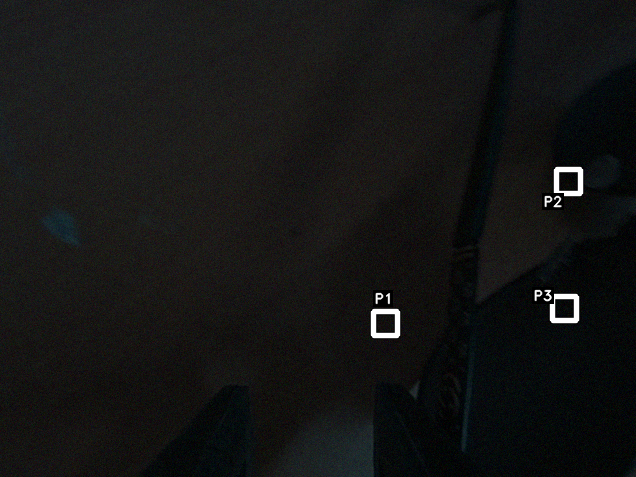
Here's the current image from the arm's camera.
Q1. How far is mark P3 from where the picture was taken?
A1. about 0.104 m

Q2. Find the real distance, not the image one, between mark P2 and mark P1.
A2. about 0.079 m

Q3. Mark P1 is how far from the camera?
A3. about 0.121 m

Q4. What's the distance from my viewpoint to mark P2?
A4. about 0.152 m

